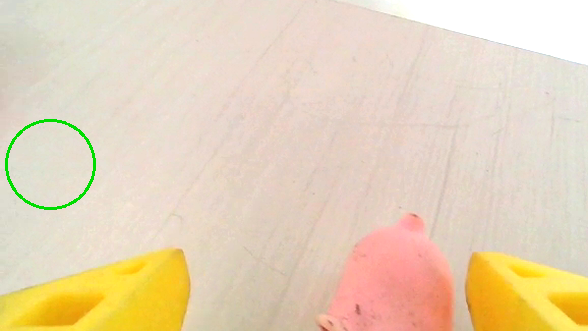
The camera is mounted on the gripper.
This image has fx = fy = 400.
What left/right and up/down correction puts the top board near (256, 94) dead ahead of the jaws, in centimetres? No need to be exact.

left by 3 centimetres, up by 1 centimetre

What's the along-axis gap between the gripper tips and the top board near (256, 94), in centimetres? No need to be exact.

8 centimetres

